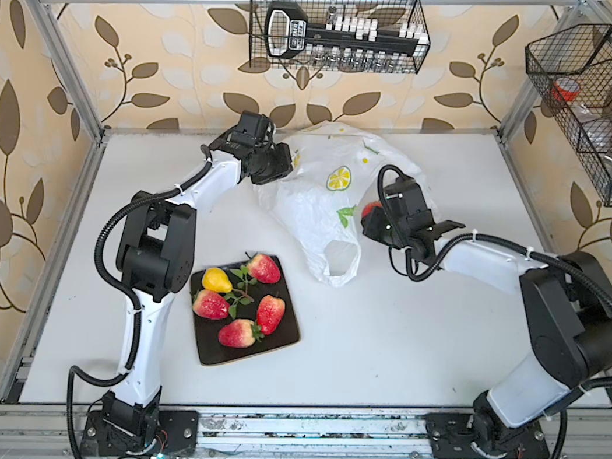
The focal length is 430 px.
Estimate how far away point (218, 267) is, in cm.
93.5
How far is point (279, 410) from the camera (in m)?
0.781
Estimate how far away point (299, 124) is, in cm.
125.2
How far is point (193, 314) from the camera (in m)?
0.874
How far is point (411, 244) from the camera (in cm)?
70.2
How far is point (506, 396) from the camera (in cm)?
61.6
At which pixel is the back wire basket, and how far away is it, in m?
(305, 30), 0.852 m
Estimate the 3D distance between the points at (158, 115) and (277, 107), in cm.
34.3
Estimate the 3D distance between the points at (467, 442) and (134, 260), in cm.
64.6
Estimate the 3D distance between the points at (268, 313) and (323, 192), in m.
0.267
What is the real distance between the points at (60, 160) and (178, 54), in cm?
39.9
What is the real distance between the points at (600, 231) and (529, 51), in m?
0.416
